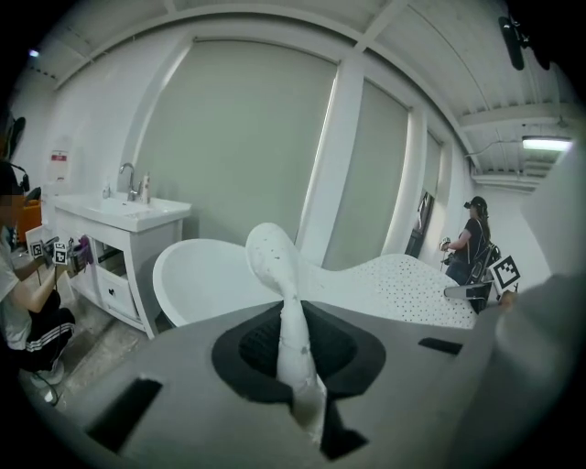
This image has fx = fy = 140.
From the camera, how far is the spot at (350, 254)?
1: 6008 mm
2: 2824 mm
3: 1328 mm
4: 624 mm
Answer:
3
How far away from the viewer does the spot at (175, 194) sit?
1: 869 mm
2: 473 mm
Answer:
1
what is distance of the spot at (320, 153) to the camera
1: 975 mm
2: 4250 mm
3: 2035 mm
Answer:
1
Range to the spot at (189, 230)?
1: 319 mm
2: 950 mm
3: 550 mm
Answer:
2
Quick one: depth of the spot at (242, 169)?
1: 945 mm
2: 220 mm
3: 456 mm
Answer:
1
